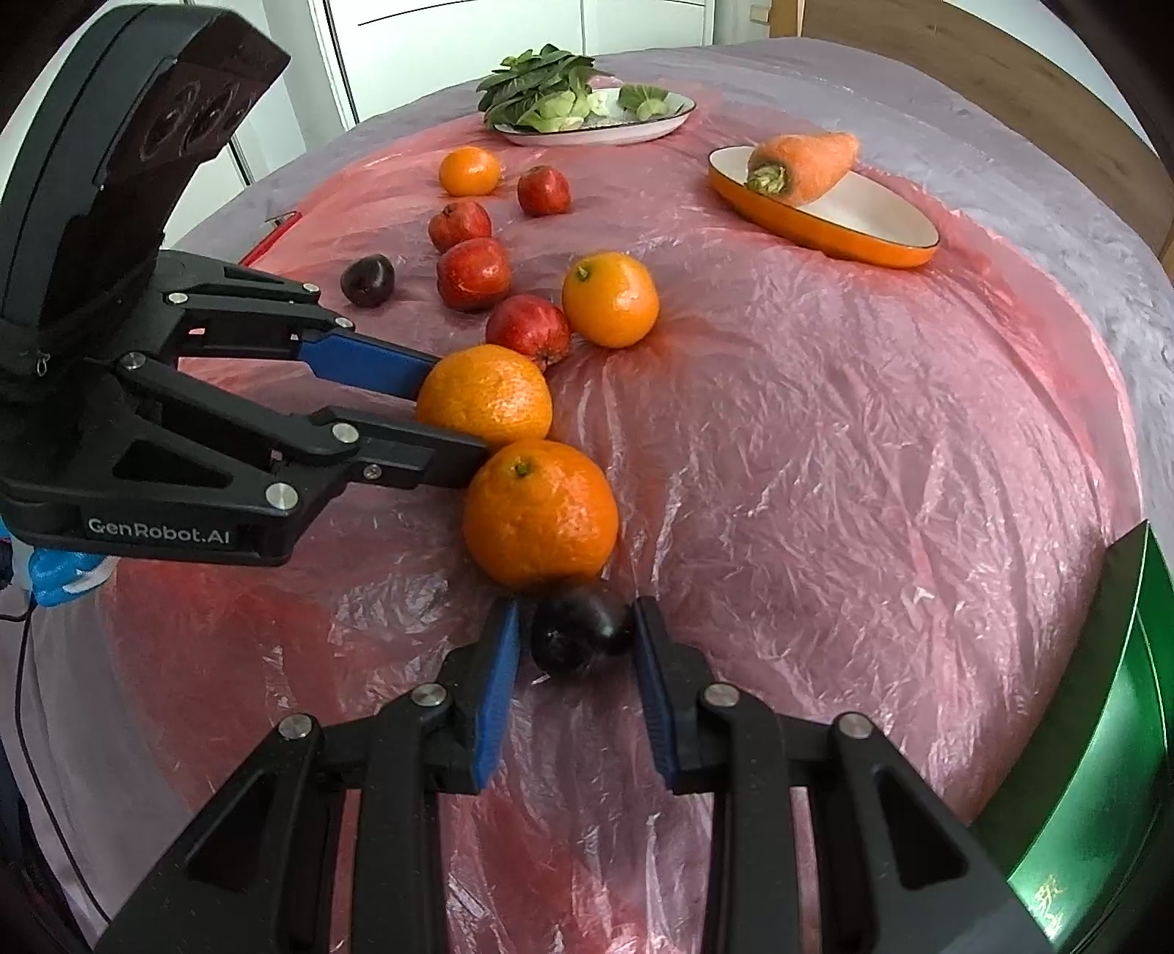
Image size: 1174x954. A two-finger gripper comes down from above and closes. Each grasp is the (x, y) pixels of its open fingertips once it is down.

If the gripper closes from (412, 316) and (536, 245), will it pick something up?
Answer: Yes

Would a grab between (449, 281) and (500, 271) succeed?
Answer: No

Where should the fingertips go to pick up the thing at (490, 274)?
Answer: [[426, 285], [526, 267]]

